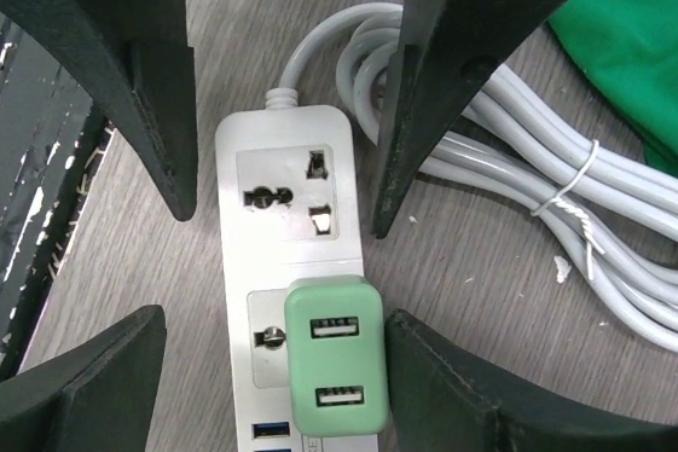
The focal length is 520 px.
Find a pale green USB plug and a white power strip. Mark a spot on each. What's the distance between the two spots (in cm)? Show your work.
Pale green USB plug: at (334, 303), depth ≈ 13.5 cm
White power strip: at (284, 148), depth ≈ 18.2 cm
Gap in the image plane ≈ 5.1 cm
Depth gap = 18.2 - 13.5 = 4.7 cm
Total distance = √(gap in the image plane² + depth gap²) = √(5.1² + 4.7²) = 6.9 cm
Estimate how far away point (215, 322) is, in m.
0.212
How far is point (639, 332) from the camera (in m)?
0.192
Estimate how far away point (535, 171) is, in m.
0.195
